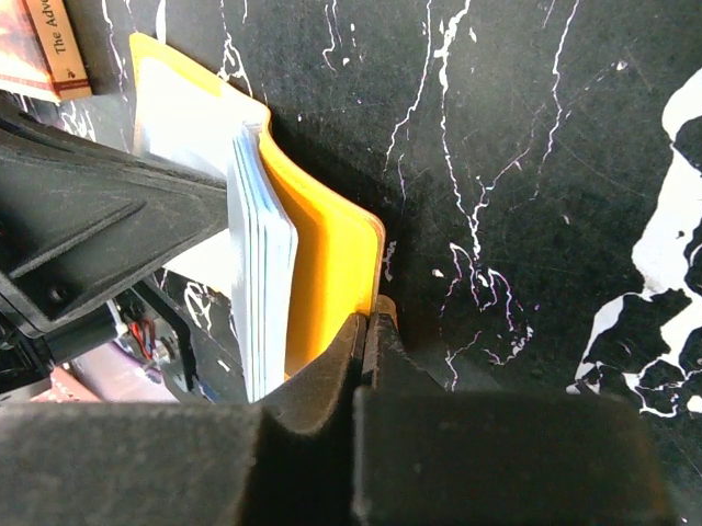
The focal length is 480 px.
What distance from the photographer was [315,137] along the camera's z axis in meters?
0.156

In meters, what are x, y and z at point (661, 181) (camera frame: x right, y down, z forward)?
(0.061, -0.016, 0.088)

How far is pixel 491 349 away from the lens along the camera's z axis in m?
0.137

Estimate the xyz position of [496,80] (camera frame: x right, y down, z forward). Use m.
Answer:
(0.033, -0.041, 0.104)

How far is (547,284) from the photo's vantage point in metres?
0.115

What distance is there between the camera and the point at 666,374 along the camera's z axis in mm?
102

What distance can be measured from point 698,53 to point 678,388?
2.81 inches

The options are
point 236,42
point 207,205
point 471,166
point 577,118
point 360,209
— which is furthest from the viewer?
point 207,205

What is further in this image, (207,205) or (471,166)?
(207,205)

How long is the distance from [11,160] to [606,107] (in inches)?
6.88

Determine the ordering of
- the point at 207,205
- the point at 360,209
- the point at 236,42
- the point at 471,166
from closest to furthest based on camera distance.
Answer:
the point at 471,166 → the point at 360,209 → the point at 236,42 → the point at 207,205

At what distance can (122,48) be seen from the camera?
225 mm

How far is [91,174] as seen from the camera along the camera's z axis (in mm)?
173

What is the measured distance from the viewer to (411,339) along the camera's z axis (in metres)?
0.162

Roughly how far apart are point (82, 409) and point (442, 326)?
124 millimetres

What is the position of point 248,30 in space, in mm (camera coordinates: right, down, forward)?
(-33, -76, 158)

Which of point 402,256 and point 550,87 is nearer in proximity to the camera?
point 550,87

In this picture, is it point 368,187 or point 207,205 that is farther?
point 207,205

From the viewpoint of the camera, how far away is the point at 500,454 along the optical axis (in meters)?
0.030

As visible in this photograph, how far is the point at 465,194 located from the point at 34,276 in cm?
15.6

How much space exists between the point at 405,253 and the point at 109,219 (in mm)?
110

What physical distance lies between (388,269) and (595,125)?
0.079 meters

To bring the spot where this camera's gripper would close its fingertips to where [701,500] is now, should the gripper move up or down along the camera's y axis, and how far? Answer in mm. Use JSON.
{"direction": "down", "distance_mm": 39}

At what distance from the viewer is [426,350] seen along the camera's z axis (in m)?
0.158

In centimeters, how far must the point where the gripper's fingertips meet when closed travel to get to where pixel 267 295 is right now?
3.3

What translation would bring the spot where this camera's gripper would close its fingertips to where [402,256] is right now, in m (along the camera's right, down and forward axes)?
(0.011, -0.021, 0.000)

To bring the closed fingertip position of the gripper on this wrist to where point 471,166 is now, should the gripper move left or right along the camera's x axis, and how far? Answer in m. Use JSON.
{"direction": "right", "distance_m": 0.025}
